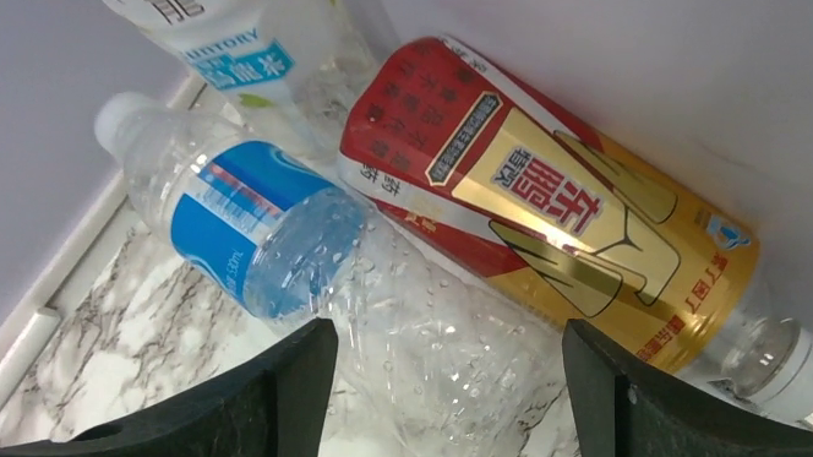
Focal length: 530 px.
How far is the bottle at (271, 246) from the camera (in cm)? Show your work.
Physical span ≈ 22.2 cm
Edges: (95, 125), (515, 413)
Span in pixels = √((515 − 95)² + (413 − 125)²) = 509 px
Distance from the camera = focal length × physical span / span in pixels = 530 × 22.2 / 509 = 23.1 cm
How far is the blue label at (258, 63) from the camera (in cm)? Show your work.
Physical span ≈ 3.0 cm
Edges: (205, 78), (289, 56)
Span in pixels = √((289 − 205)² + (78 − 56)²) = 87 px
Distance from the camera = focal length × physical span / span in pixels = 530 × 3.0 / 87 = 18.3 cm
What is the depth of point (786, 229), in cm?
15.8
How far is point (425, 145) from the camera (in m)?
0.177
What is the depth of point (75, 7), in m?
0.233
